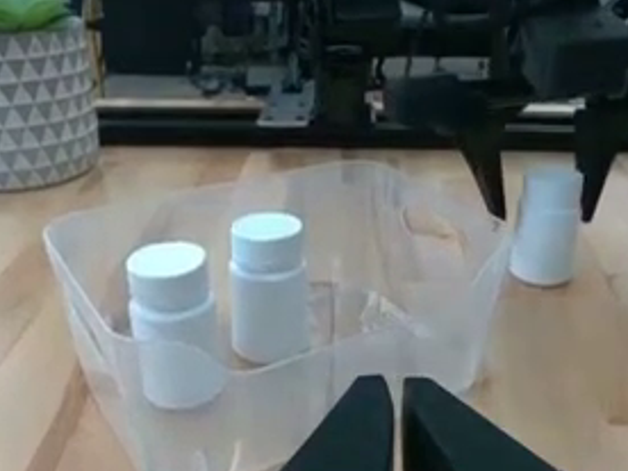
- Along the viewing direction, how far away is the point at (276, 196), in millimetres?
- I'd say 421 mm.
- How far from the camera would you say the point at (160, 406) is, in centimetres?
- Depth: 28.8 cm.
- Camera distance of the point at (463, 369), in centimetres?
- Somewhere near 36.2 cm.
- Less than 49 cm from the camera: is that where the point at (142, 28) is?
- Nope.
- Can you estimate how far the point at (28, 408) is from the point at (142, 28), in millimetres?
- Best guess: 829 mm.
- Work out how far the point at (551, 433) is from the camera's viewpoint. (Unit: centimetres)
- 32.8 cm, roughly.
